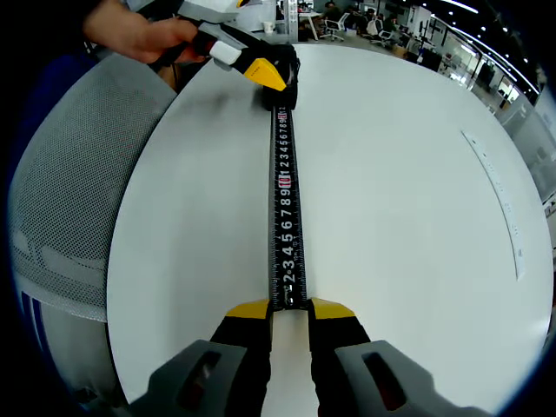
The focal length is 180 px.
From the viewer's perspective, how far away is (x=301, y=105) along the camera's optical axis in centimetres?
22.4

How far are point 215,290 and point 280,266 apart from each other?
0.06 metres

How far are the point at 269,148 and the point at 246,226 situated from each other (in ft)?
0.29

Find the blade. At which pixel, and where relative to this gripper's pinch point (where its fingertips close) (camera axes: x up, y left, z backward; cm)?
(284, 209), offset (6.4, 0.4, -1.2)

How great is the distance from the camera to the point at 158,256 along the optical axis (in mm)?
146

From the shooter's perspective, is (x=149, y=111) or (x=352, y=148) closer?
(x=352, y=148)

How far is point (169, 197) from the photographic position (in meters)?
0.17

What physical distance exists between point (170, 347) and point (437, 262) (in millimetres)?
262

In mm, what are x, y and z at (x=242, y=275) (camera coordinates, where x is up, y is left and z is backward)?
(-50, 33, -138)

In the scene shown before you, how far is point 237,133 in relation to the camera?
205mm

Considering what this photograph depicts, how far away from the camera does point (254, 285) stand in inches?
5.29

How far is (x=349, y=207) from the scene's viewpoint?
0.16 m

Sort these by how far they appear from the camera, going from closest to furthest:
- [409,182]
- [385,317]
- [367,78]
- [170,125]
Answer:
[385,317], [409,182], [170,125], [367,78]

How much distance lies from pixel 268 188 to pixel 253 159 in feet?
0.13

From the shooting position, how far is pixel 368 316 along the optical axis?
11.8cm

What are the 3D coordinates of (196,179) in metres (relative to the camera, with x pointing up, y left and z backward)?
(0.036, 0.094, -0.180)

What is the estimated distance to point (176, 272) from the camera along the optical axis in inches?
5.51

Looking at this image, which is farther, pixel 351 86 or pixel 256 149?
pixel 351 86
